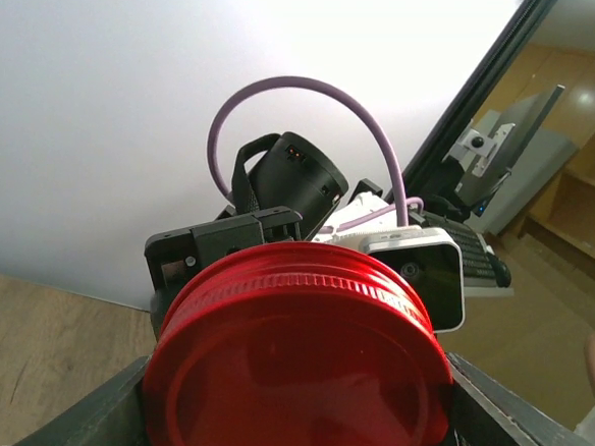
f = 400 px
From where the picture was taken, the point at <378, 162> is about 819 mm away.
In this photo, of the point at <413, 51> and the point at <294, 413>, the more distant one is the point at <413, 51>.
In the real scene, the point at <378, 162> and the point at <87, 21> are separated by 554 mm, point to point.
